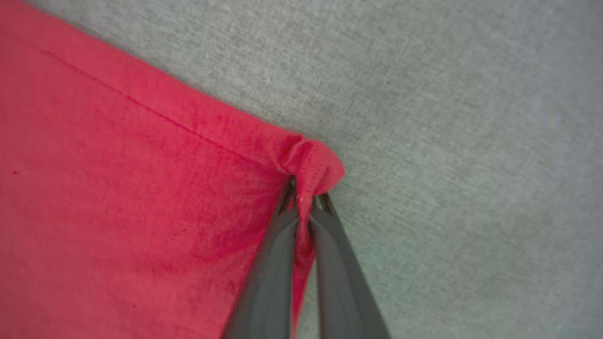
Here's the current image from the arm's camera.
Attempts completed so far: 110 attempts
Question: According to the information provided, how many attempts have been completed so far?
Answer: 110 attempts

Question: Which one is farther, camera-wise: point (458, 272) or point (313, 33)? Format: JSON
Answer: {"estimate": "point (458, 272)"}

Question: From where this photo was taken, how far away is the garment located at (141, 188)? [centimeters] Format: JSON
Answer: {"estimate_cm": 9.0}

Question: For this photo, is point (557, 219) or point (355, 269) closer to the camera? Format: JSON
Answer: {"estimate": "point (355, 269)"}

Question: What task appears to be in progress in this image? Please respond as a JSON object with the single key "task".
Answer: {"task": "grasping a piece of red fabric by its corner"}

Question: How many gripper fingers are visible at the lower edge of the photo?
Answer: Two gripper fingers are visible.

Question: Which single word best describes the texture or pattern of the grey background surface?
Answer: Speckled

